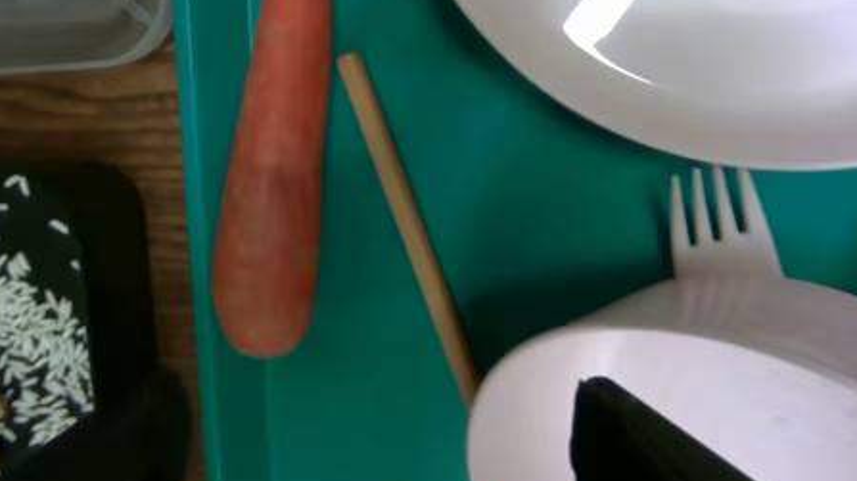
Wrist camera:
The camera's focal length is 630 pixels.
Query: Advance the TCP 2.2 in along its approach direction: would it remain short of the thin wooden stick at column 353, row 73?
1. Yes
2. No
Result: 1
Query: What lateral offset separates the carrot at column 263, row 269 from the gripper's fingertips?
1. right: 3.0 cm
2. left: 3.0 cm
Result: 2
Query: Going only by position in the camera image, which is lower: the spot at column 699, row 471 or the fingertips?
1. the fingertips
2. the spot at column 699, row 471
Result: 2
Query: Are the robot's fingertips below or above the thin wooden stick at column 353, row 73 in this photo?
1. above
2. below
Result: 2
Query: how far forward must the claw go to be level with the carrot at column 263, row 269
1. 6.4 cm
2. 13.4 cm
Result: 1
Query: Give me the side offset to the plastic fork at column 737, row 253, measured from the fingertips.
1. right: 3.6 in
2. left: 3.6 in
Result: 1
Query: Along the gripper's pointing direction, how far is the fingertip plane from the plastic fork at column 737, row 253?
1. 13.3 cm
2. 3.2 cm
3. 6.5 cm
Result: 3
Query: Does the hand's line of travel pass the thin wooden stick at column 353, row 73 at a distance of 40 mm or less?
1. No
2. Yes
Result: 2
